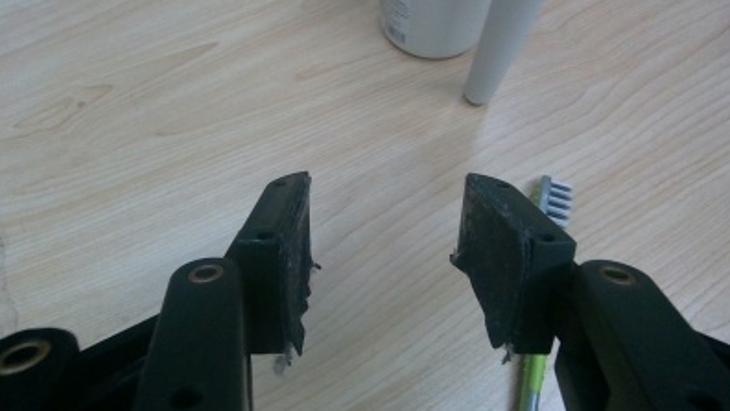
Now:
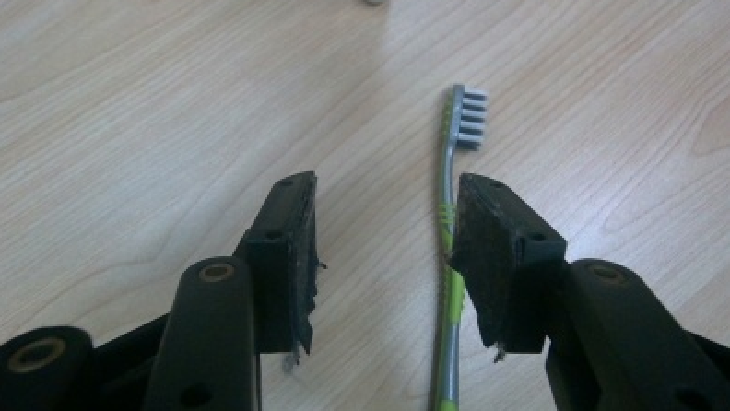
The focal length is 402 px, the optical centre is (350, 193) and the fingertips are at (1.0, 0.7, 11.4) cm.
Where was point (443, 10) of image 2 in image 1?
[533, 117]
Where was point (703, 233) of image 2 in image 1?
out of view
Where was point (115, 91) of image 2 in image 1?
[254, 140]
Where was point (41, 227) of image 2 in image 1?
[168, 237]
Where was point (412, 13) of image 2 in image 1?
[506, 116]
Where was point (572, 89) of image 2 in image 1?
[650, 196]
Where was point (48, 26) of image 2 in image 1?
[215, 87]
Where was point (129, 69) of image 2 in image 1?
[269, 125]
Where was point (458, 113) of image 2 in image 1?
[545, 198]
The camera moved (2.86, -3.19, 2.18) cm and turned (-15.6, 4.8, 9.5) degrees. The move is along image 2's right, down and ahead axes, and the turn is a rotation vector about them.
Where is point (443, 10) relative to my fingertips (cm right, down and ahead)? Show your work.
In image 1: (533, 117)
Lens distortion: small
With the camera's turn undone = (533, 117) rotated by (15.6, -4.8, -9.5) degrees = (485, -30)
Shift in x = 485 - 443 = 42 px
Pixels from centre = 485 - 350 = 135 px
Depth = (focal length · move right - pixels from centre · move ahead) / shift = (402 · 2.86 - 135 · 2.18) / 42 = (1149.72 - 294.3) / 42 = 855.42 / 42 = 20.4 cm
Right of the camera = (x - centre x) · depth / focal length = (443 - 350) · 20.4 / 402 = 4.7 cm
Down from the camera = (y - centre y) · depth / focal length = (10 - 193) · 20.4 / 402 = -9.3 cm
Offset = (right, down, depth) - fingertips = (4.7, -9.3, 20.4) - (1.0, 0.7, 11.4) = (3.7, -10.0, 9.0) cm
Would the fingertips close on that exact spot? no
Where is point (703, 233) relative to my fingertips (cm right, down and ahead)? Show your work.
In image 1: out of view, so can't triangulate
Depth ≈ 18.4 cm
Right of the camera ≈ 16.4 cm
Down from the camera ≈ 1.8 cm
Offset = (right, down, depth) - fingertips = (16.4, 1.8, 18.4) - (1.0, 0.7, 11.4) = (15.4, 1.1, 7.0) cm
Would the fingertips close on that exact spot? no
